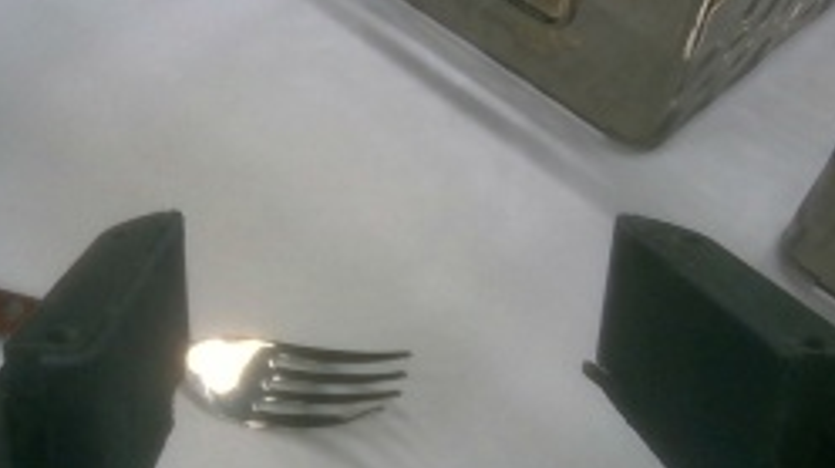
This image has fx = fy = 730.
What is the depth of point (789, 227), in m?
0.20
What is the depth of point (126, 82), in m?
0.28
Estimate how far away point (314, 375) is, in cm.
19.7
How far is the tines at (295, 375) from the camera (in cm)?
19.8
